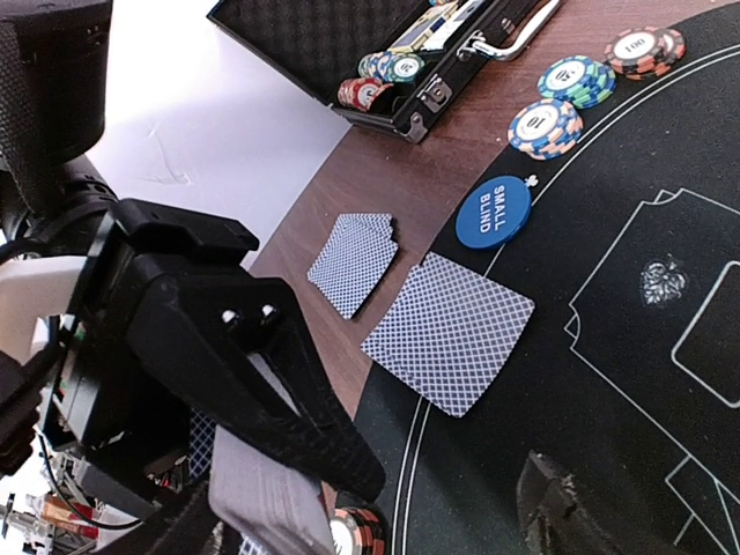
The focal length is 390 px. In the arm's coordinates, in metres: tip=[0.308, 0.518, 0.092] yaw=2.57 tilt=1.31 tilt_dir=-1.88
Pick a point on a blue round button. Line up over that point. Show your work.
Blue round button: pixel (494, 213)
Spot straight below the gripper: (511, 505)
Gap right in the image: about 0.031 m (as if seen from straight overhead; perspective puts the point's pixel left of the landing spot)
Gap up in the image: about 0.144 m
Image right, in the arm's axes = (cos(yaw), sin(yaw)) = (cos(2.57), sin(2.57)) = (-0.841, 0.541)
Image up, in the arm's axes = (-sin(yaw), cos(yaw)) = (-0.541, -0.841)
Move = gap right * image right + gap up * image up = 0.031 * (-0.841, 0.541) + 0.144 * (-0.541, -0.841) = (-0.104, -0.104) m
Goal = tip + move = (0.308, 0.518) + (-0.104, -0.104) = (0.204, 0.414) m
Distance to move = sqrt((-0.104)^2 + (-0.104)^2) = 0.147 m
Lined up to begin with (within 0.02 m)? 0.147 >= 0.02, so no
